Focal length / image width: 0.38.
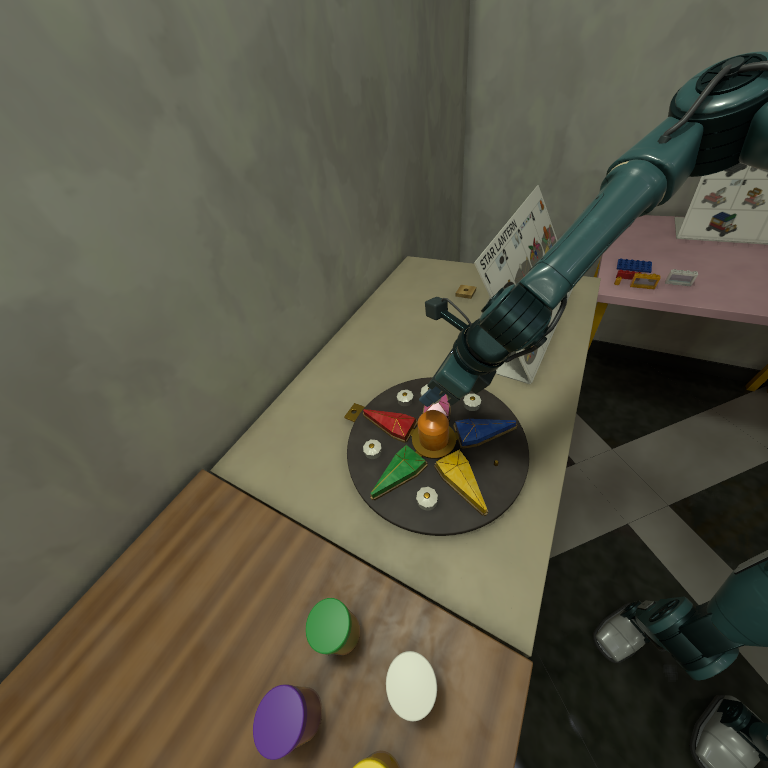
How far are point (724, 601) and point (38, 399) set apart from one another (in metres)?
1.102

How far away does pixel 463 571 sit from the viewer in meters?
0.488

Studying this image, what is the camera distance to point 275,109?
1.971 ft

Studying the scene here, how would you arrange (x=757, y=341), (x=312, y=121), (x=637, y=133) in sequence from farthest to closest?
1. (x=757, y=341)
2. (x=637, y=133)
3. (x=312, y=121)

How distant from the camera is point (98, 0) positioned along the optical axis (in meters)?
0.372

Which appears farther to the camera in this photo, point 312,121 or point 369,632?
point 312,121

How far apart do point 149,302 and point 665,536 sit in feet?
5.561

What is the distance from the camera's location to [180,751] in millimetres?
384

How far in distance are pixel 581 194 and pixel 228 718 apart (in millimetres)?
1878

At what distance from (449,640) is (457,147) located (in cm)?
168.4

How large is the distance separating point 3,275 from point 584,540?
5.287ft

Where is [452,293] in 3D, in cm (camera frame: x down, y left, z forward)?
(-28.4, -21.5, 100.3)

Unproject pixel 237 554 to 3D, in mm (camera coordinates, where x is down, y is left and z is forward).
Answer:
(283, 243, 531)

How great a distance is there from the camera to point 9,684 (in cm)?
45.2

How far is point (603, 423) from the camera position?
1.515 metres

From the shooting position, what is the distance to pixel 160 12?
422mm

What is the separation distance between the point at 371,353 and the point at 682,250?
3.771ft

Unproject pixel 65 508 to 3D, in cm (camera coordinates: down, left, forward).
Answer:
(18.6, 47.5, 47.7)

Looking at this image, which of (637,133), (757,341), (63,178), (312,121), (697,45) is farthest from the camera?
(757,341)

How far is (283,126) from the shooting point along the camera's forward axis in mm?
625

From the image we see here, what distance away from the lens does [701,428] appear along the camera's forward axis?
1433 mm

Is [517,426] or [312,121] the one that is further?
[312,121]
